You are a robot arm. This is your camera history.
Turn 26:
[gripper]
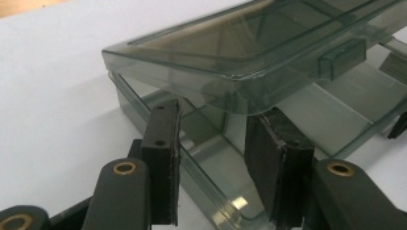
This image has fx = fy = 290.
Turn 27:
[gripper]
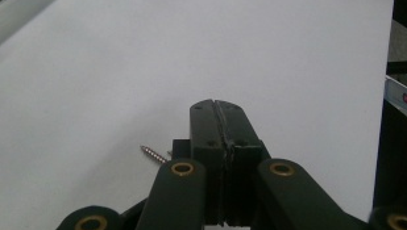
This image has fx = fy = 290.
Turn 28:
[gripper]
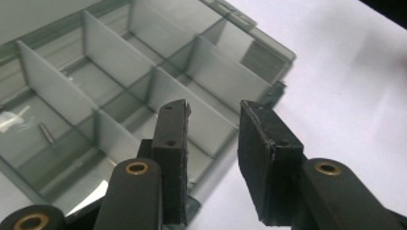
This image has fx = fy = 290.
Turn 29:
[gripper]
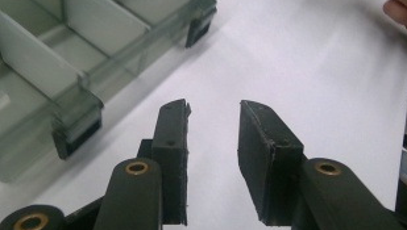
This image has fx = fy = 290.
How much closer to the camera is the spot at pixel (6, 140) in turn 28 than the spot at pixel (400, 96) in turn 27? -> 37.7 in.
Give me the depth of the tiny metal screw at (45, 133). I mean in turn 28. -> 6.7 in.
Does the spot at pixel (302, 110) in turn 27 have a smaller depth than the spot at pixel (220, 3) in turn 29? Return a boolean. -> True
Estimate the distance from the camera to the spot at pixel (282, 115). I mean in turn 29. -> 8.5 in.
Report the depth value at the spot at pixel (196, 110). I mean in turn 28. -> 7.2 in.
